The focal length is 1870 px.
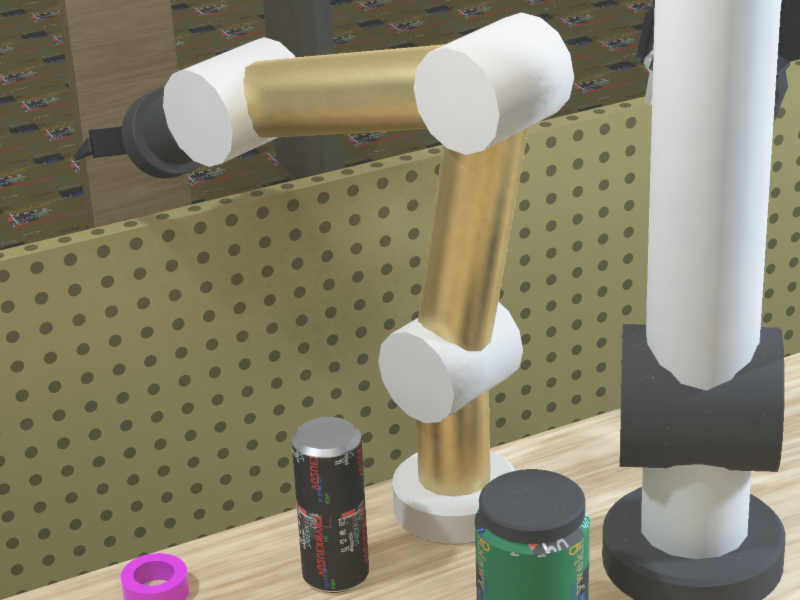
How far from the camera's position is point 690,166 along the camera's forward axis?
4.151 ft

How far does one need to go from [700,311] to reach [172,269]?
0.56 meters

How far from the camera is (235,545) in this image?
59.85 inches

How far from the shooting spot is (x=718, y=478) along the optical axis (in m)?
1.39

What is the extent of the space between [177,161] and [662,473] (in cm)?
47.9

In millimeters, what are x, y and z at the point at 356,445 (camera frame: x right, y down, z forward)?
(-33, 109, 1406)

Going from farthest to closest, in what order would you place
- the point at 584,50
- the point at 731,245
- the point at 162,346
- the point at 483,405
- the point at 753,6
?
the point at 584,50 → the point at 162,346 → the point at 483,405 → the point at 731,245 → the point at 753,6

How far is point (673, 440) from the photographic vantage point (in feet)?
4.46

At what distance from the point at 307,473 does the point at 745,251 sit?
0.37 metres

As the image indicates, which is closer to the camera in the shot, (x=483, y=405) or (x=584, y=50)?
(x=483, y=405)

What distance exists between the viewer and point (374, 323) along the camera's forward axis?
5.982 feet

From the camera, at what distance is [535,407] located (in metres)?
1.96

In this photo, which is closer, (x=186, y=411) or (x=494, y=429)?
(x=186, y=411)

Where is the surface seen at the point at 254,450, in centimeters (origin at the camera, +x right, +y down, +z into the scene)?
(-14.2, 14.7, 182.4)

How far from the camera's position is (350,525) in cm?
143.0

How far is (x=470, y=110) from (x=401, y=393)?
0.892 ft

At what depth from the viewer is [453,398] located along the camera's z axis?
1431 mm

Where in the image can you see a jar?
(532,538)
